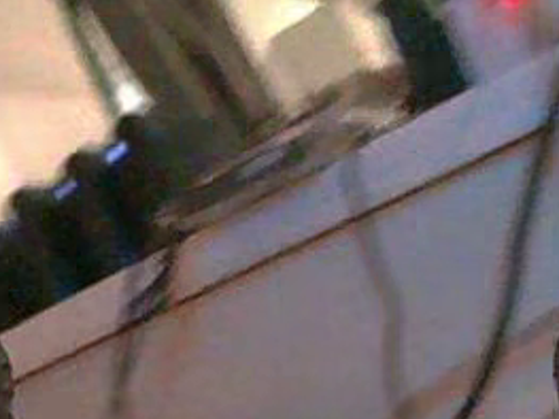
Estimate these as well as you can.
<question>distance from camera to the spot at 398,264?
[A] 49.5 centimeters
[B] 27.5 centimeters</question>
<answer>[A] 49.5 centimeters</answer>
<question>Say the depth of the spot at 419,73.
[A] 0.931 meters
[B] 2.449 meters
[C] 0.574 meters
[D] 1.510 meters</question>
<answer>[C] 0.574 meters</answer>
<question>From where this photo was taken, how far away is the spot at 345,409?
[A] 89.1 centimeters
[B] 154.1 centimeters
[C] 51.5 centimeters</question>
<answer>[C] 51.5 centimeters</answer>
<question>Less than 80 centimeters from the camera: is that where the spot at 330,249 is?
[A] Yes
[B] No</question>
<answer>[A] Yes</answer>
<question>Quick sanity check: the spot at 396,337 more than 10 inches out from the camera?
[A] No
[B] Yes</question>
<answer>[B] Yes</answer>
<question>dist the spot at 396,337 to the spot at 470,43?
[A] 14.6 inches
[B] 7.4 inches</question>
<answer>[B] 7.4 inches</answer>
